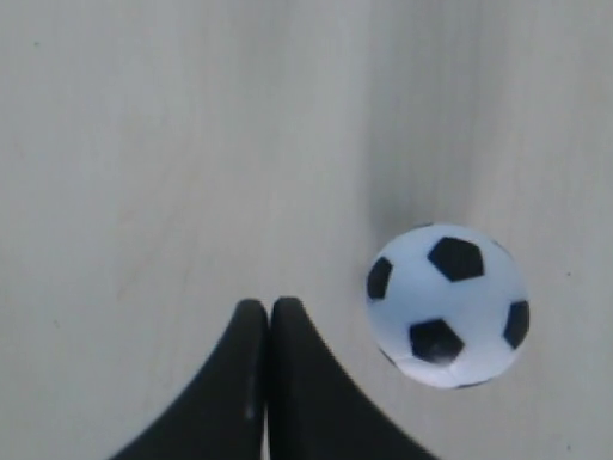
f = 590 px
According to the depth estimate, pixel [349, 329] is 146 millimetres from the camera.
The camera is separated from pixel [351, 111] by 136 millimetres.
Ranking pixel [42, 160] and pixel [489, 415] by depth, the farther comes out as pixel [489, 415].
